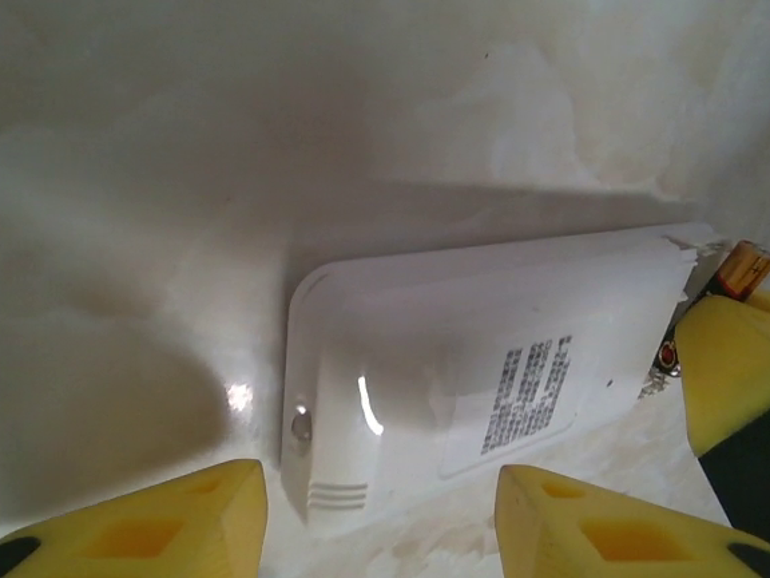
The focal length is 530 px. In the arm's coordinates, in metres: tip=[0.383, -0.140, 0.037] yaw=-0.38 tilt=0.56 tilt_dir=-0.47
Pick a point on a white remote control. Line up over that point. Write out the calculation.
White remote control: pixel (493, 373)
Going straight down, the gripper lands at: (371, 474)
Offset right in the image ≈ 0.026 m
Offset up in the image ≈ 0.014 m
Image right, in the arm's axes = (cos(yaw), sin(yaw)) = (cos(-0.38), sin(-0.38)) = (0.929, -0.371)
Image up, in the arm's axes = (-sin(yaw), cos(yaw)) = (0.371, 0.929)
Move = offset right × image right + offset up × image up = 0.026 × (0.929, -0.371) + 0.014 × (0.371, 0.929) = (0.029, 0.003) m
New position = tip + move = (0.383, -0.140) + (0.029, 0.003) = (0.412, -0.137) m
Length of the move = √(0.029² + 0.003²) = 0.029 m
Lined up to begin with (within 0.02 m)? 0.029 ≥ 0.02, so no
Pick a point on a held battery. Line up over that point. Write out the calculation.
Held battery: pixel (746, 269)
Going straight down, the gripper lands at: (371, 474)
Offset right in the image ≈ 0.115 m
Offset up in the image ≈ 0.015 m
Image right, in the arm's axes = (cos(yaw), sin(yaw)) = (cos(-0.38), sin(-0.38)) = (0.929, -0.371)
Image up, in the arm's axes = (-sin(yaw), cos(yaw)) = (0.371, 0.929)
Move = offset right × image right + offset up × image up = 0.115 × (0.929, -0.371) + 0.015 × (0.371, 0.929) = (0.112, -0.029) m
New position = tip + move = (0.383, -0.140) + (0.112, -0.029) = (0.495, -0.169) m
Length of the move = √(0.112² + (-0.029)²) = 0.116 m
Lined up to begin with (within 0.02 m)? 0.116 ≥ 0.02, so no
